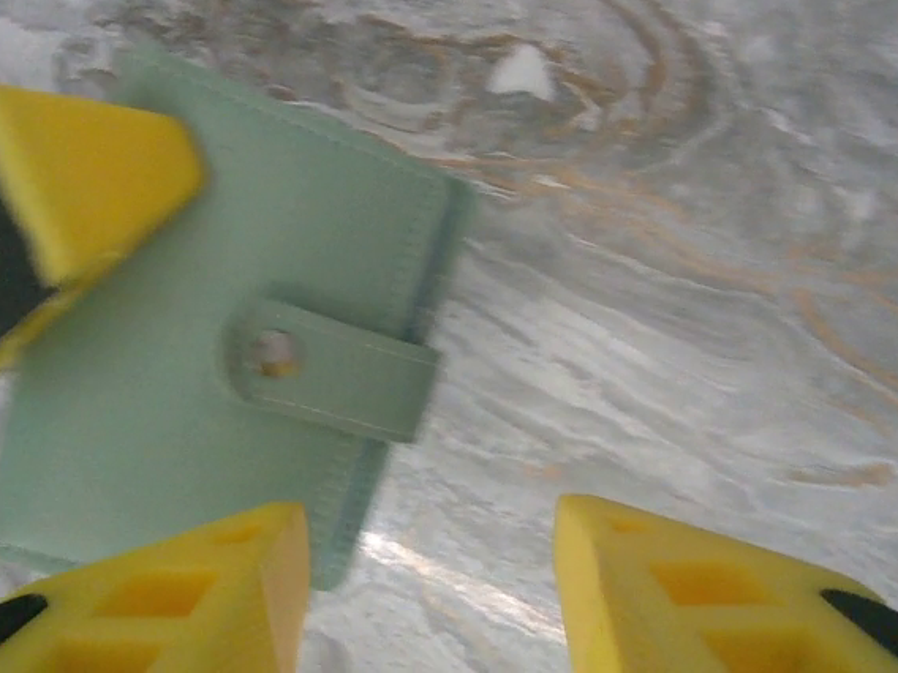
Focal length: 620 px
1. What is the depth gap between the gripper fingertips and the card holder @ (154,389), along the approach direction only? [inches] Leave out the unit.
1.4
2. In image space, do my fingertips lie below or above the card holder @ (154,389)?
below
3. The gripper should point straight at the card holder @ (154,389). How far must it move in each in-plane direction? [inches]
left: 2.2, up: 0.0
